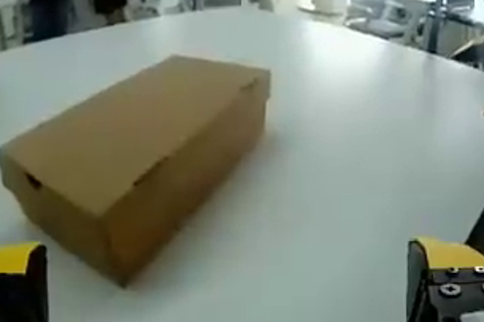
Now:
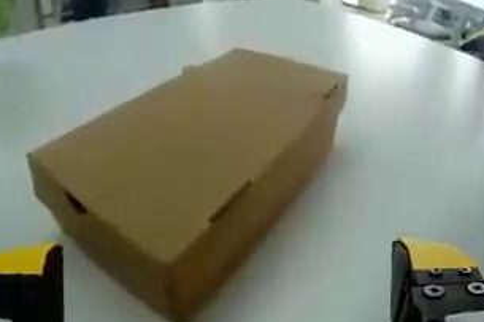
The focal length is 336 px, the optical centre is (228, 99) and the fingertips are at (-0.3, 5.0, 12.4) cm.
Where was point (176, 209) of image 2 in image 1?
[110, 177]
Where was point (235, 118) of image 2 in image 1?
[164, 109]
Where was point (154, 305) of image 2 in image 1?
[99, 267]
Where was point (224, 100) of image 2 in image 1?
[157, 97]
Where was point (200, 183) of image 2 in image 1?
[130, 158]
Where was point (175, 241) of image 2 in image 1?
[105, 200]
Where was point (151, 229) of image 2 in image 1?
[89, 192]
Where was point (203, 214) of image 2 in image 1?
[129, 180]
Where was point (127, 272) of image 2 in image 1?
[76, 236]
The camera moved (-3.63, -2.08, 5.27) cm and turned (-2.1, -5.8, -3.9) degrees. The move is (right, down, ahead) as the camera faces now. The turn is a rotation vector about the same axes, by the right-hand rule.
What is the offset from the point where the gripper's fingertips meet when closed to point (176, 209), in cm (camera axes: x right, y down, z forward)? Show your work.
Match in image 1: (110, 177)
Lens distortion: small
Without the rotation = (110, 177) rotated by (2.1, 5.8, 3.9) degrees = (143, 155)
Parallax in y = 155 - 209 = -54 px
Pixels from centre = 155 - 99 = 56 px
Depth = (focal length * move down - pixels from centre * move ahead) / parallax = (336 * (-2.08) - 56 * 5.27) / (-54) = (-698.88 - 295.12) / (-54) = -994 / (-54) = 18.4 cm
Right of the camera ≈ -3.0 cm
Down from the camera ≈ 6.4 cm
From the fingertips = (right, down, depth) - fingertips = (-3.0, 6.4, 18.4) - (-0.3, 5.0, 12.4) = (-2.7, 1.4, 6.0) cm
Between the fingers? no
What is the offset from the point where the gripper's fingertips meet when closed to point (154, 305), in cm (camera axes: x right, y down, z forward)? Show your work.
Match in image 1: (99, 267)
Lens distortion: too large to triangulate
Depth ≈ 19.6 cm
Right of the camera ≈ -5.1 cm
Down from the camera ≈ 14.2 cm
From the fingertips = (right, down, depth) - fingertips = (-5.1, 14.2, 19.6) - (-0.3, 5.0, 12.4) = (-4.8, 9.2, 7.2) cm
Between the fingers? no
